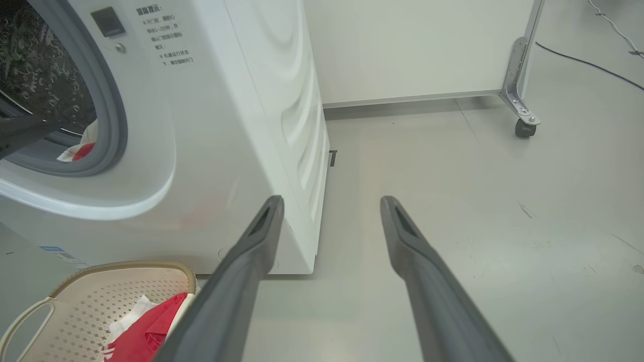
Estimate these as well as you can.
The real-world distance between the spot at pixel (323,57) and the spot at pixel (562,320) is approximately 842mm.
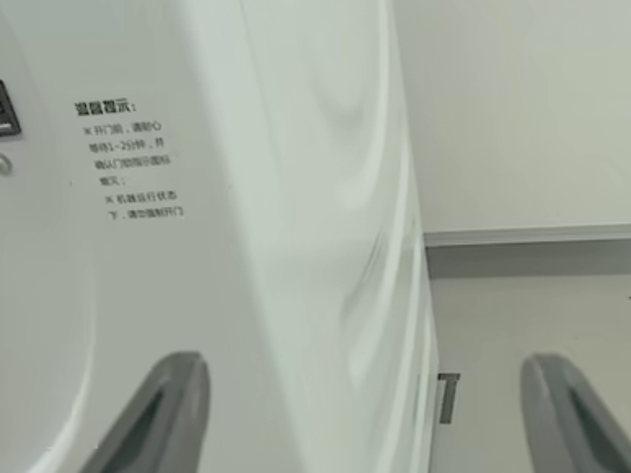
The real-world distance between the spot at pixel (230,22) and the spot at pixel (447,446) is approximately 574mm.
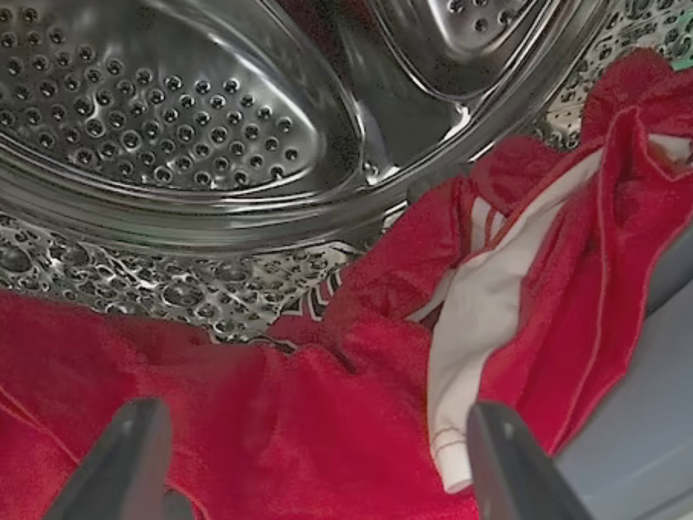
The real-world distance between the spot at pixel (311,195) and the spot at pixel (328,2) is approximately 121mm.
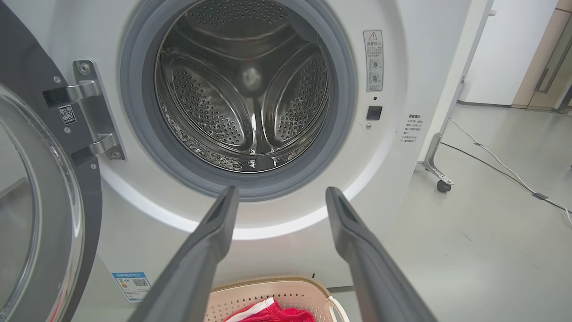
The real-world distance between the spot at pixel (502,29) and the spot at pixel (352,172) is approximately 3281mm.
